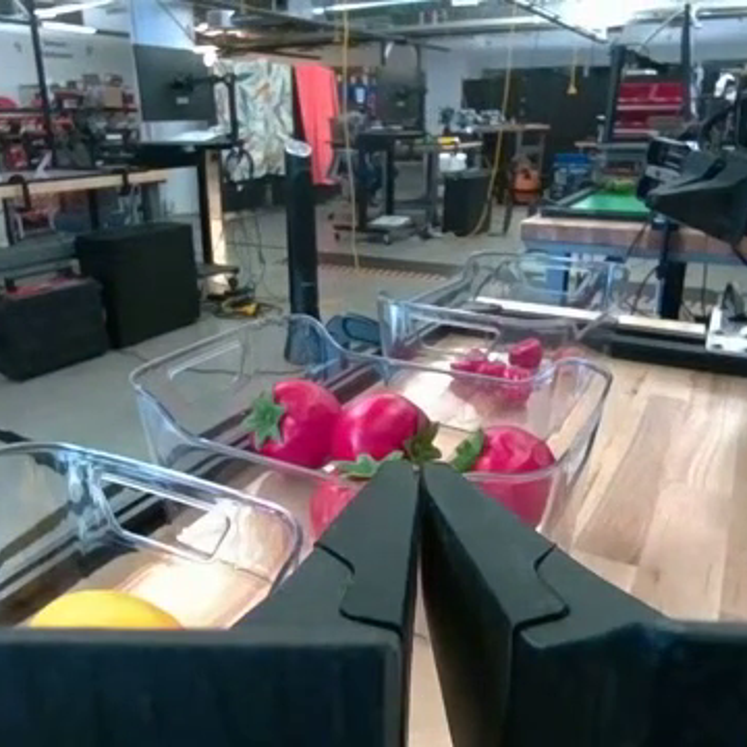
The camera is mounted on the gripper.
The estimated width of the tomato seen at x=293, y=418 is 5.7 centimeters.
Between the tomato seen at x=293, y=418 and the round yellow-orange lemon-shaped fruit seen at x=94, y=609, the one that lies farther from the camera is the tomato.
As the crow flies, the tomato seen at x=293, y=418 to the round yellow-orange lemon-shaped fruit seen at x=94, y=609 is 20.0 centimeters.
